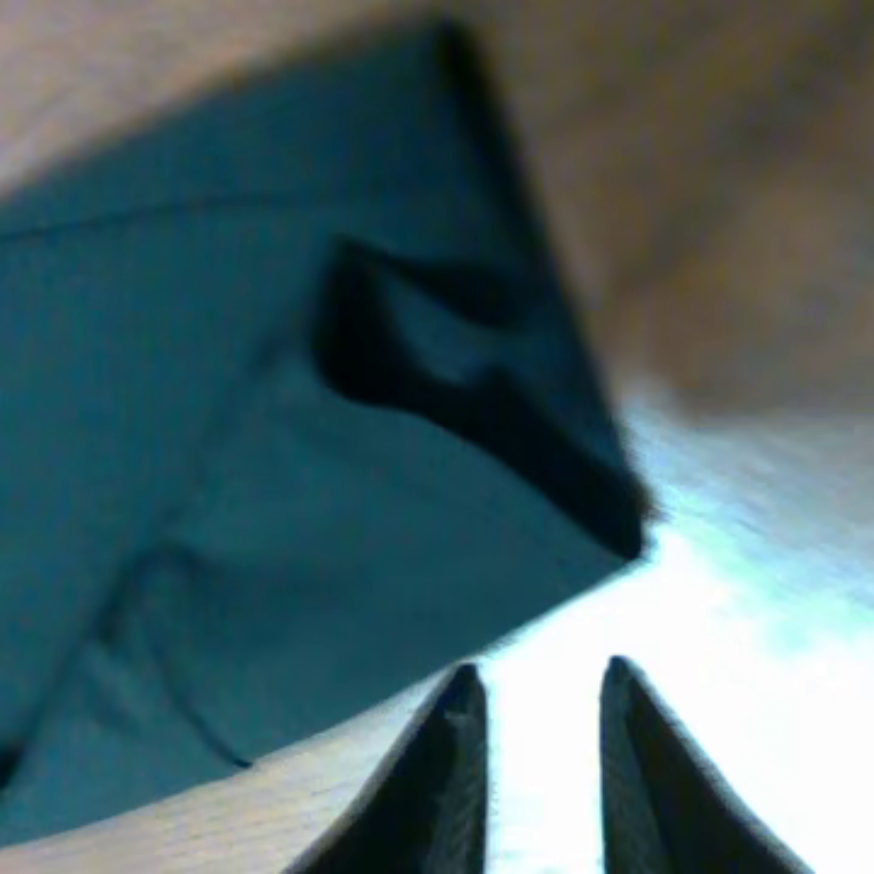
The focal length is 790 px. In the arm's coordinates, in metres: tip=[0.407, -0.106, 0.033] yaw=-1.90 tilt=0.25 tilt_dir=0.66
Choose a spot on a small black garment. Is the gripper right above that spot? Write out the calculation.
Small black garment: pixel (195, 462)
Going straight down, the gripper lands at: (591, 562)
Offset right in the image: about -0.075 m
Offset up in the image: about 0.012 m
Image right, in the arm's axes = (cos(yaw), sin(yaw)) = (cos(-1.90), sin(-1.90)) = (-0.323, -0.946)
Image up, in the arm's axes = (-sin(yaw), cos(yaw)) = (0.946, -0.323)
Move = offset right * image right + offset up * image up = -0.075 * (-0.323, -0.946) + 0.012 * (0.946, -0.323) = (0.036, 0.067) m
New position = tip + move = (0.407, -0.106) + (0.036, 0.067) = (0.443, -0.039) m
Distance to move = sqrt(0.036^2 + 0.067^2) = 0.076 m
Lined up (within 0.02 m)? 0.076 >= 0.02, so no
